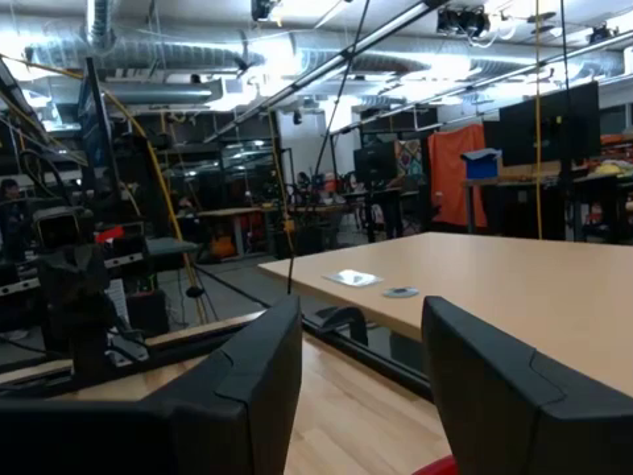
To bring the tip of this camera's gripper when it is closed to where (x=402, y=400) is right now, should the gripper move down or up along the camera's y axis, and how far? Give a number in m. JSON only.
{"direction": "down", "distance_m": 0.178}

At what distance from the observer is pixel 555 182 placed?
254.3cm

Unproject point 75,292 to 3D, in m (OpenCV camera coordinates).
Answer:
(-0.285, 0.065, 0.504)

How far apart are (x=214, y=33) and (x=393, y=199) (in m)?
2.294

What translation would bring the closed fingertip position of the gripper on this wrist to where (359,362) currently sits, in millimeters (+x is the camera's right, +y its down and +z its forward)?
(53, 168, 530)

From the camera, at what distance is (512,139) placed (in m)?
2.892

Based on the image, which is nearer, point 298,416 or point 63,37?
point 298,416

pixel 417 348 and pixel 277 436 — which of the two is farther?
pixel 417 348

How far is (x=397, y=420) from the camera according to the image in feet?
1.561

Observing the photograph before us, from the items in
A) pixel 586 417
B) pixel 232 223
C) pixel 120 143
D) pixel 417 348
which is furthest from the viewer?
pixel 232 223

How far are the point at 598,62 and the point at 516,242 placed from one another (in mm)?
5212

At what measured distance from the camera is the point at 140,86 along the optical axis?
4625 millimetres

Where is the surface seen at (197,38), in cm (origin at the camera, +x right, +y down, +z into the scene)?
(-107.4, -178.4, 383.9)

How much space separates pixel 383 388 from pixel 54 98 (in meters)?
4.860

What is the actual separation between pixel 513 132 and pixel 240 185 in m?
3.641

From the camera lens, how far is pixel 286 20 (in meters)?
3.952

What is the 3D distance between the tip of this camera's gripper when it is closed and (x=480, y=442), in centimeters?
4.2

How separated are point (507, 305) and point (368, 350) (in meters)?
0.255

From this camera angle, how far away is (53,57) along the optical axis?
3.581m

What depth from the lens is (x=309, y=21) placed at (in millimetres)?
4024

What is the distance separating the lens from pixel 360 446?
17.24 inches

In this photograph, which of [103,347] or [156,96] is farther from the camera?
[156,96]

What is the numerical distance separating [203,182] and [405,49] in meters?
2.955

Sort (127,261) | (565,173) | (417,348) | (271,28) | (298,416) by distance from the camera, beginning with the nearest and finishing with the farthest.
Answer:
(298,416)
(127,261)
(417,348)
(565,173)
(271,28)

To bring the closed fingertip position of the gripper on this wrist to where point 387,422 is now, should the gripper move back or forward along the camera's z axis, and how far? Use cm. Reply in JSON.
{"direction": "forward", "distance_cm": 36.6}

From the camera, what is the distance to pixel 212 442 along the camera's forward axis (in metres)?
0.049

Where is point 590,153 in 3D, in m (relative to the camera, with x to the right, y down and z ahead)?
(1.563, -0.478, 2.422)
